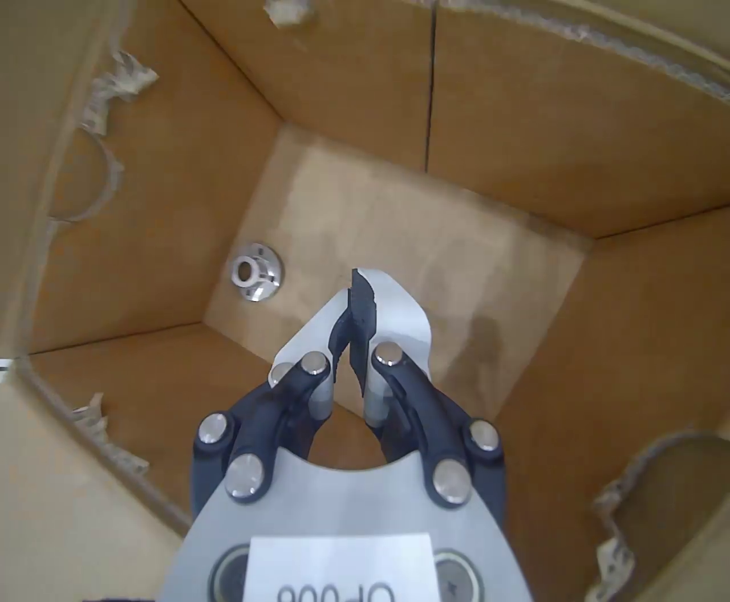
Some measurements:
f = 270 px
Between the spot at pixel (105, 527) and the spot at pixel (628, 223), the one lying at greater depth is the spot at pixel (628, 223).
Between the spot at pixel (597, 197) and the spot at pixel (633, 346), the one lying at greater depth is the spot at pixel (597, 197).
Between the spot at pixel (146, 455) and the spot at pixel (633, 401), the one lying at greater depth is the spot at pixel (146, 455).
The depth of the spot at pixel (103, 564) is 4.4 in.
